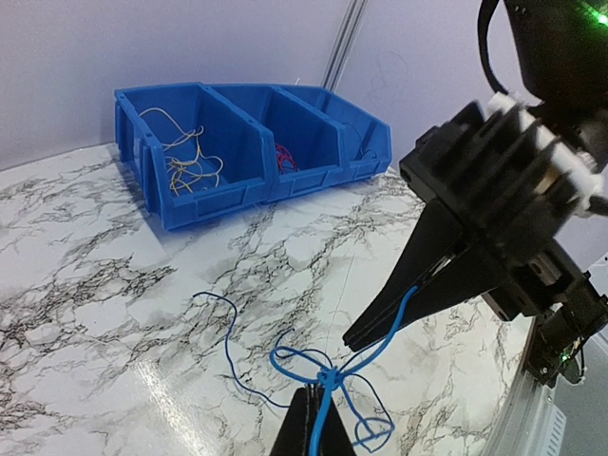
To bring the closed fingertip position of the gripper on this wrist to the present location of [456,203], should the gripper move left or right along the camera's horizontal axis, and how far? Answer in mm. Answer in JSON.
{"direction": "right", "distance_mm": 29}

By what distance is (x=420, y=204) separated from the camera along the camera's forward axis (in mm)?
631

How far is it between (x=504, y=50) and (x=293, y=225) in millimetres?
571

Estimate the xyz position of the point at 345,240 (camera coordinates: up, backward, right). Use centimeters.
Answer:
(-1.0, -46.7, 5.2)

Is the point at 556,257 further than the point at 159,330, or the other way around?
the point at 159,330

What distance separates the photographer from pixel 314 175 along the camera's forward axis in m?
0.48

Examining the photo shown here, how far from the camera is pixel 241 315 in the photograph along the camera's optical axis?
32.2 centimetres

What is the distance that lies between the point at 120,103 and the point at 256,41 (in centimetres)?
35.0

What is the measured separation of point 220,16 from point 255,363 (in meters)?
0.58

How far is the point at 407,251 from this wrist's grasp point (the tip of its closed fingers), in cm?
7.5

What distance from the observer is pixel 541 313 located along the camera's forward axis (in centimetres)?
11.9

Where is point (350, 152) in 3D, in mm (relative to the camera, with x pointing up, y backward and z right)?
(176, -671, 86)

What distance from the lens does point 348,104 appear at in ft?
2.10

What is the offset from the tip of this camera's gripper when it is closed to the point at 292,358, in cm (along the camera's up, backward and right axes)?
(-7.0, -20.9, -1.9)

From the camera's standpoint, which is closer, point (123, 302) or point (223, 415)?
point (223, 415)

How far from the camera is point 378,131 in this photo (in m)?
0.61

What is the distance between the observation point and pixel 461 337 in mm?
384

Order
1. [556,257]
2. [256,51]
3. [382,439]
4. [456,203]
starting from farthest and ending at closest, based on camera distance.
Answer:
[256,51], [382,439], [556,257], [456,203]

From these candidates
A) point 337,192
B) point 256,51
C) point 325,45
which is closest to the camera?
point 337,192

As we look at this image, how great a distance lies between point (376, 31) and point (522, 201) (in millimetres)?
825

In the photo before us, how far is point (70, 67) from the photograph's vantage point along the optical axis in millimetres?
363

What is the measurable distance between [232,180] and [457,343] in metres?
0.39

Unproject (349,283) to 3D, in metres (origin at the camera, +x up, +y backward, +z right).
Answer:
(-0.063, -0.403, 0.050)

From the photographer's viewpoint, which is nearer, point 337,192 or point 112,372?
point 112,372

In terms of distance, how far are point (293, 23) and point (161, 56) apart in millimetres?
313

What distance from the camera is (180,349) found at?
0.888 feet

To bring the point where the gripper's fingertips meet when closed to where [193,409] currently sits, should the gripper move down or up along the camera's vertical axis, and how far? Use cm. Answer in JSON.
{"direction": "down", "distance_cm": 9.6}
